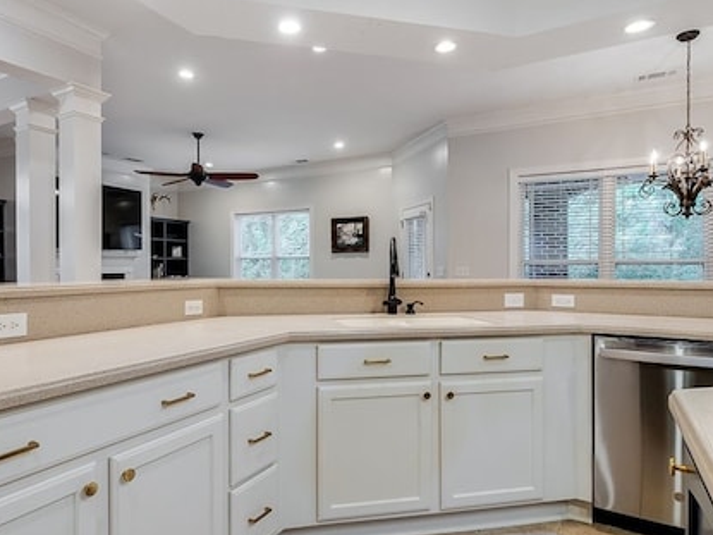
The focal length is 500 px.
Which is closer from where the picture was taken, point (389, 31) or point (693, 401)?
point (693, 401)

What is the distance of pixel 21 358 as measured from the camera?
135cm

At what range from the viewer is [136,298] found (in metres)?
2.13

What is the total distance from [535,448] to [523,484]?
169 millimetres

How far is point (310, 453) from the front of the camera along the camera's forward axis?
202cm

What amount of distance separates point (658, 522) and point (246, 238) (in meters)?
7.02

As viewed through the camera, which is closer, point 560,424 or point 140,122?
point 560,424

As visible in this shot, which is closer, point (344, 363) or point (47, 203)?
point (344, 363)

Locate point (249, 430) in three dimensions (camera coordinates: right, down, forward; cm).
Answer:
(-39, 59, 177)

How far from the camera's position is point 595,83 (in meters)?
4.48

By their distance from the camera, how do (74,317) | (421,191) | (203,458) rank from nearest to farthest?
(203,458)
(74,317)
(421,191)

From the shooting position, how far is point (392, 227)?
692 centimetres

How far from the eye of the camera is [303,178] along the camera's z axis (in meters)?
7.74

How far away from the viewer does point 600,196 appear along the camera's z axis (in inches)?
193

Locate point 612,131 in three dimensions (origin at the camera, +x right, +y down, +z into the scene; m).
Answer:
(2.30, -1.22, 4.85)

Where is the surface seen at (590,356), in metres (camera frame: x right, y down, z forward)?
(1.04, 0.41, 2.35)

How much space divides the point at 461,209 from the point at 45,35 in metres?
3.88

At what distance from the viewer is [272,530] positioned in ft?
6.21

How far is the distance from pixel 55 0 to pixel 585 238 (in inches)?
181

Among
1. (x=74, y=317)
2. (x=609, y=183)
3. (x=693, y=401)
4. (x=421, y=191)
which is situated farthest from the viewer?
(x=421, y=191)

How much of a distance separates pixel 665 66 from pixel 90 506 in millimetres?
4741

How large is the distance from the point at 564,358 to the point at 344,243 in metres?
5.19

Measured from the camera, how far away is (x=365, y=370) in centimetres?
209
